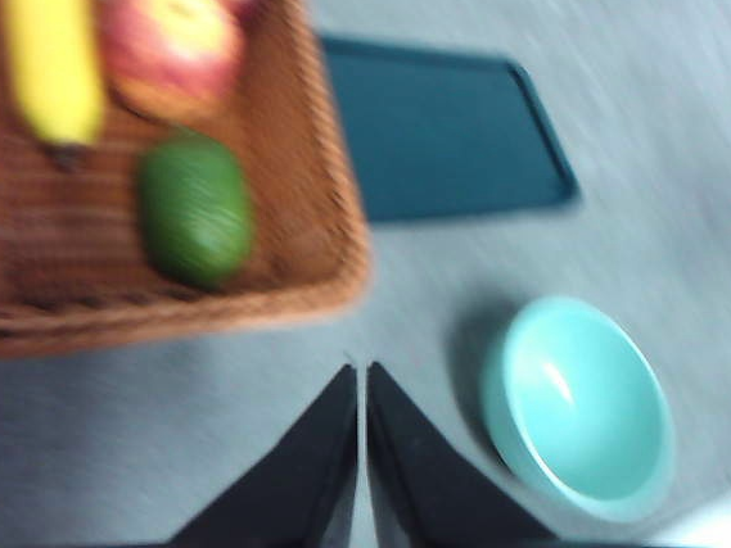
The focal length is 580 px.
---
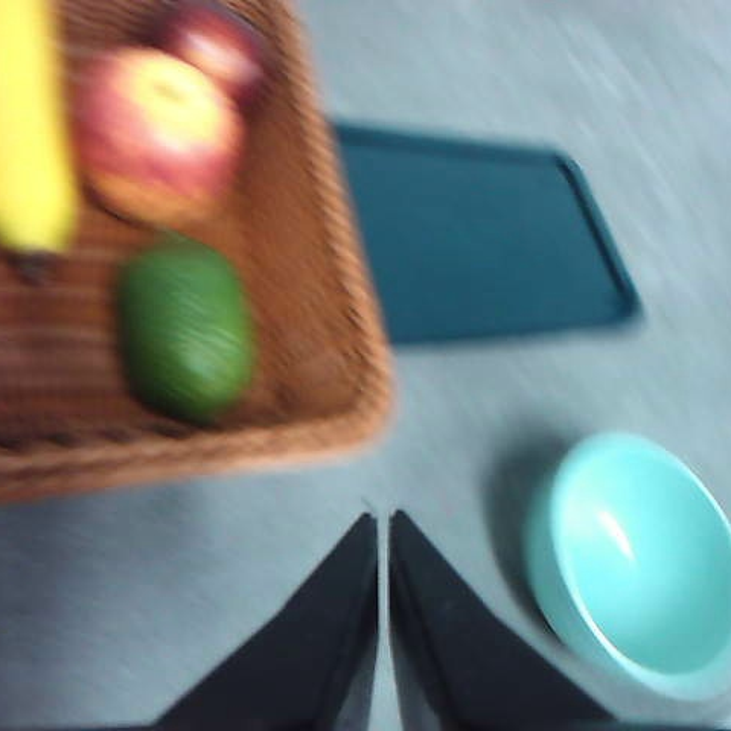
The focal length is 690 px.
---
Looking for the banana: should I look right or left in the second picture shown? left
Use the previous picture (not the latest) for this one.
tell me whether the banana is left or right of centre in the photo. left
